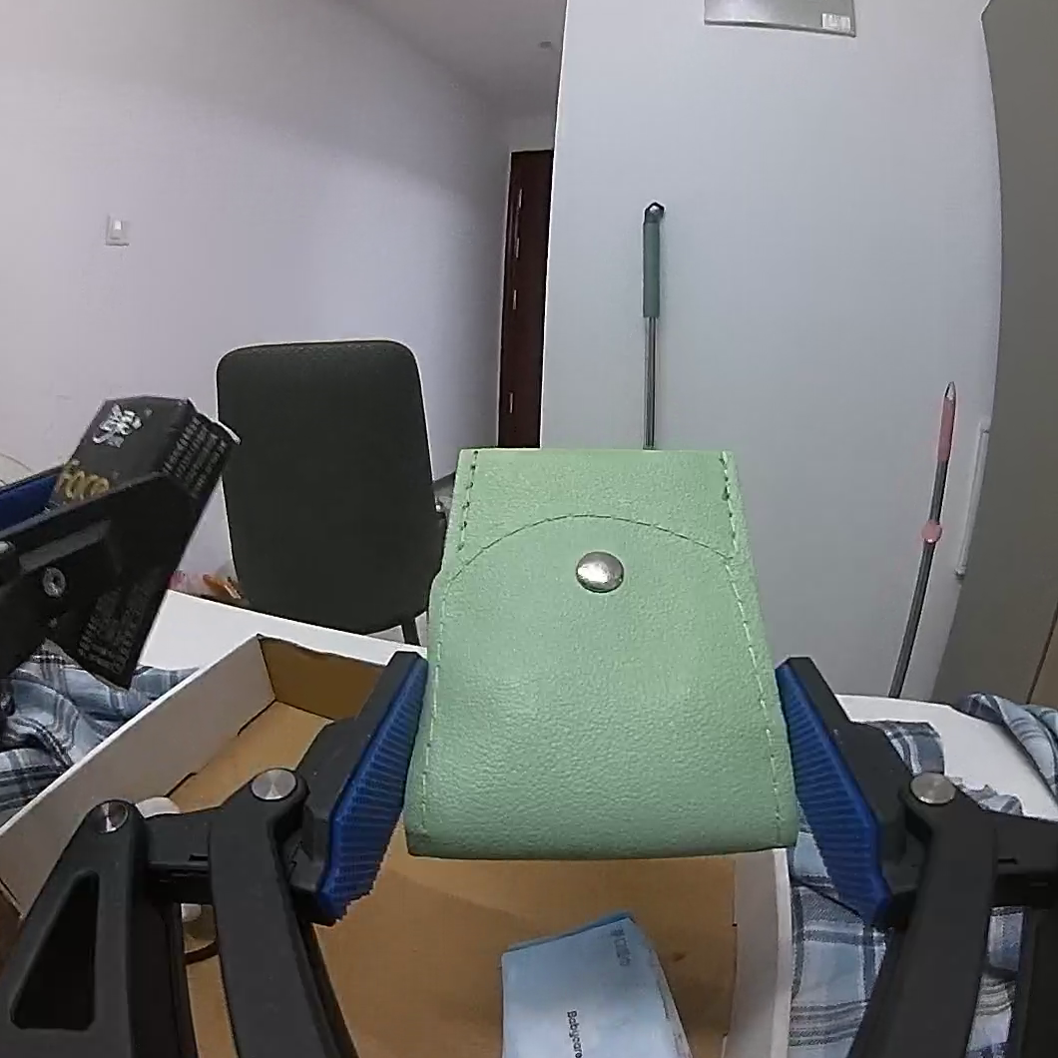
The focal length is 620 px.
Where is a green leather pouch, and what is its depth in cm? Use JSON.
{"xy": [601, 665], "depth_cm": 11.4}
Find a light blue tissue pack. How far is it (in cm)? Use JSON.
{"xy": [601, 1027], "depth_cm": 11.2}
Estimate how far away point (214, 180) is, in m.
1.553
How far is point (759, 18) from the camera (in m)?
0.971
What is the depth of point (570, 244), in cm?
121.2
